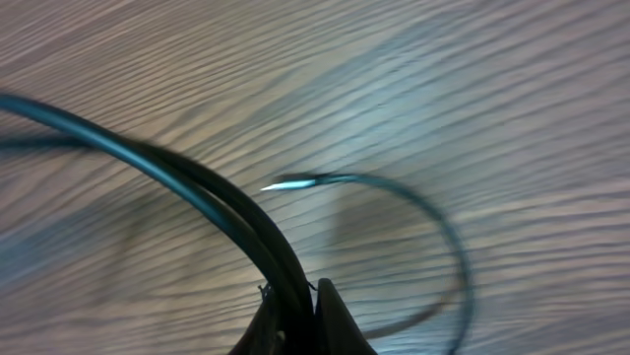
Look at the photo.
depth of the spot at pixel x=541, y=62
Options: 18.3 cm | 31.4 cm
18.3 cm
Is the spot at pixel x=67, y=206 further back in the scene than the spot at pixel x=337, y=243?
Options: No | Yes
Yes
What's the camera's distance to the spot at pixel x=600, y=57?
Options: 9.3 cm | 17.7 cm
17.7 cm
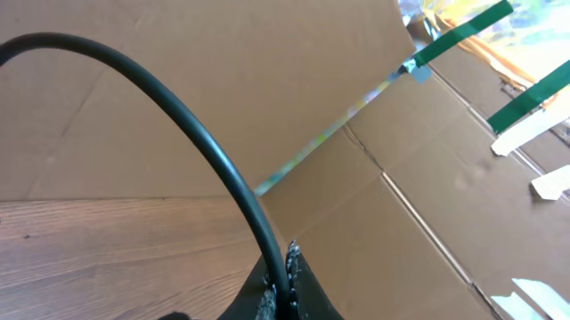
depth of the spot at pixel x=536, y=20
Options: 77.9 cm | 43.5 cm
77.9 cm
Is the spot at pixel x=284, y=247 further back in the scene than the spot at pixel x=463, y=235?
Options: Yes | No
Yes
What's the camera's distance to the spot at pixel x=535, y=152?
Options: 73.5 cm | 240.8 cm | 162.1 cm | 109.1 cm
73.5 cm
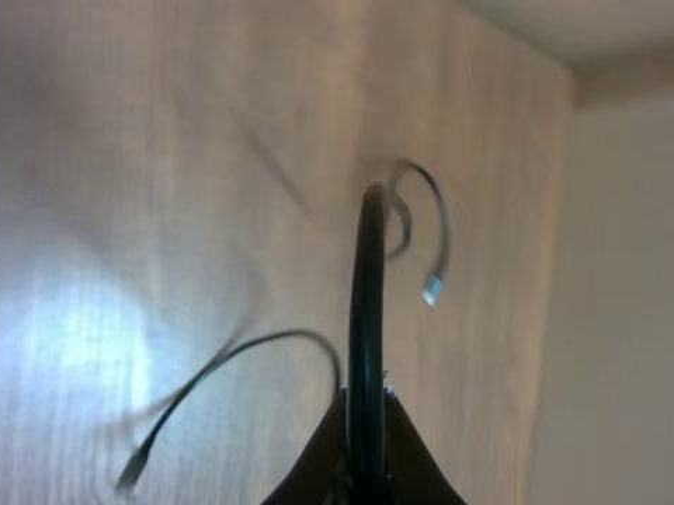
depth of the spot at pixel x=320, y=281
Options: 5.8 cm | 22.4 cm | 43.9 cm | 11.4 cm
43.9 cm
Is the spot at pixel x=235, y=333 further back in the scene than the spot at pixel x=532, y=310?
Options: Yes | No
No
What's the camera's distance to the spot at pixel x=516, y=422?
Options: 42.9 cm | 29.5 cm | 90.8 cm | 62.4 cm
62.4 cm
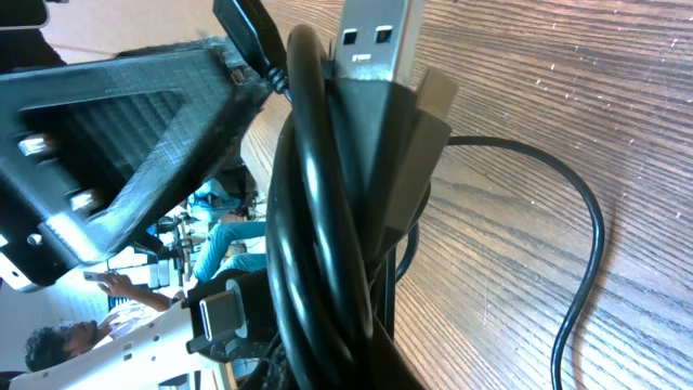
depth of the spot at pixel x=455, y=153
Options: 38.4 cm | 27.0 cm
27.0 cm
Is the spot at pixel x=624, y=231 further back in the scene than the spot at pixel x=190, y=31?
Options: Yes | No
No
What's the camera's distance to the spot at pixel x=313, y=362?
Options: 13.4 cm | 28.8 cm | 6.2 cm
6.2 cm
